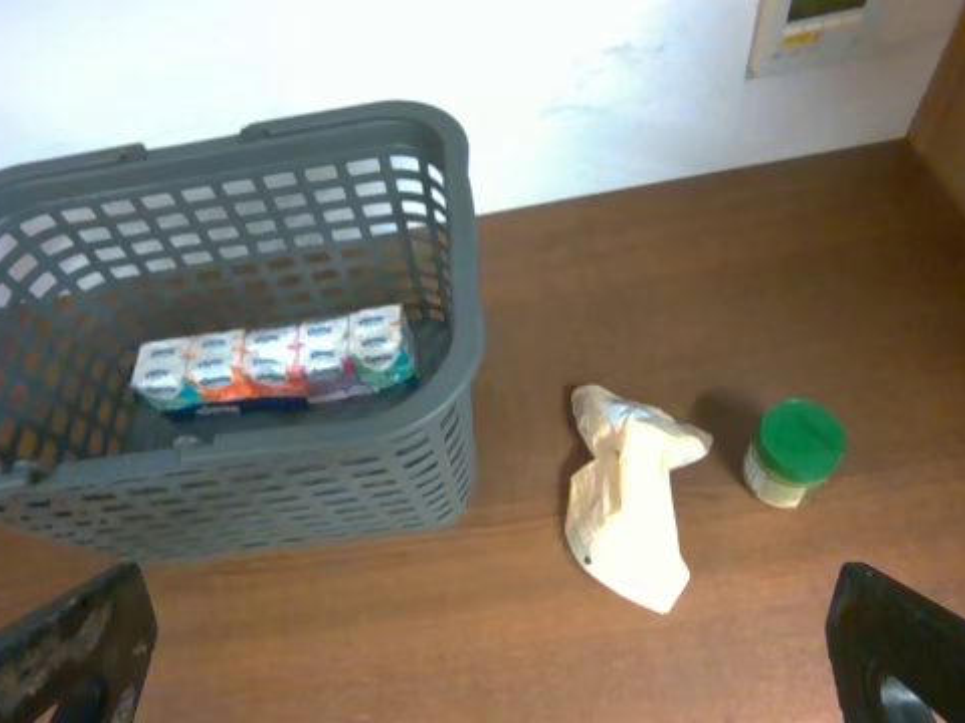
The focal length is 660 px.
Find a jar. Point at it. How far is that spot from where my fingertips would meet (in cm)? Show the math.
Where the fingertips would meet: pixel (495, 599), depth ≈ 9.5 cm
Jar: pixel (799, 444), depth ≈ 52.3 cm
Ahead = object depth - fingertip depth = 52.3 - 9.5 = 42.8 cm
Right of the fingertips ≈ 24.4 cm
Down from the fingertips ≈ 3.4 cm
Total distance = √(ahead² + right² + down²) = √(42.8² + 24.4² + 3.4²) = 49.4 cm
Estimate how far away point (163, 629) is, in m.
0.590
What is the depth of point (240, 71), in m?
0.642
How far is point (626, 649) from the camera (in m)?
0.532
